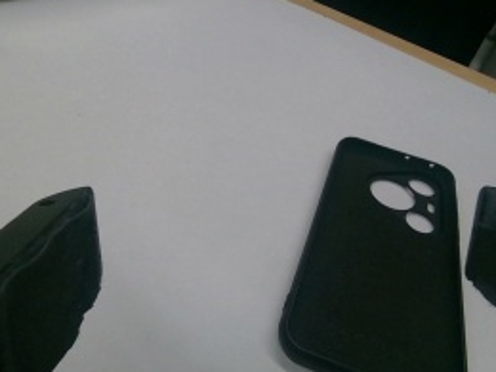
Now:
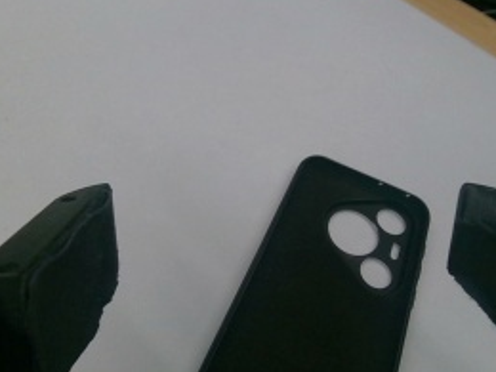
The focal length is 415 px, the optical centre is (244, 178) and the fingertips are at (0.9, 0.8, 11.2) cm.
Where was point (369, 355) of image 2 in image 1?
[431, 279]
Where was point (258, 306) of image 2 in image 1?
[327, 244]
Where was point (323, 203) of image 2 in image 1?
[362, 172]
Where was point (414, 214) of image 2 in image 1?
[441, 180]
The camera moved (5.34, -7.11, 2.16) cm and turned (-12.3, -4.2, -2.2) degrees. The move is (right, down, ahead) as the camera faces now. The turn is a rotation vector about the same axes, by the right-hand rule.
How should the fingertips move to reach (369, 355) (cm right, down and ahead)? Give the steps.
In image 1: (431, 279)
Lens distortion: small
Without the rotation = (431, 279) rotated by (12.3, 4.2, 2.2) degrees = (460, 198)
Disparity in y = 198 - 355 = -157 px
Pixels from centre = 198 - 178 = 20 px
Depth = (focal length * move down - pixels from centre * move ahead) / disparity = (415 * (-7.11) - 20 * 2.16) / (-157) = (-2950.65 - 43.2) / (-157) = -2993.85 / (-157) = 19.1 cm
Right of the camera = (x - centre x) * depth / focal length = (369 - 244) * 19.1 / 415 = 5.8 cm
Down from the camera = (y - centre y) * depth / focal length = (355 - 178) * 19.1 / 415 = 8.1 cm
Offset = (right, down, depth) - fingertips = (5.8, 8.1, 19.1) - (0.9, 0.8, 11.2) = (4.9, 7.3, 7.9) cm
Would the fingertips close on that exact spot? no
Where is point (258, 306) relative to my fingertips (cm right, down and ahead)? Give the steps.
In image 1: (327, 244)
Lens distortion: small
Without the rotation = (327, 244) rotated by (12.3, 4.2, 2.2) degrees = (357, 158)
Disparity in y = 158 - 306 = -148 px
Pixels from centre = 158 - 178 = -20 px
Depth = (focal length * move down - pixels from centre * move ahead) / disparity = (415 * (-7.11) - (-20) * 2.16) / (-148) = (-2950.65 - (-43.2)) / (-148) = -2907.45 / (-148) = 19.6 cm
Right of the camera = (x - centre x) * depth / focal length = (258 - 244) * 19.6 / 415 = 0.7 cm
Down from the camera = (y - centre y) * depth / focal length = (306 - 178) * 19.6 / 415 = 6.0 cm
Offset = (right, down, depth) - fingertips = (0.7, 6.0, 19.6) - (0.9, 0.8, 11.2) = (-0.2, 5.2, 8.4) cm
Would the fingertips close on that exact spot? no
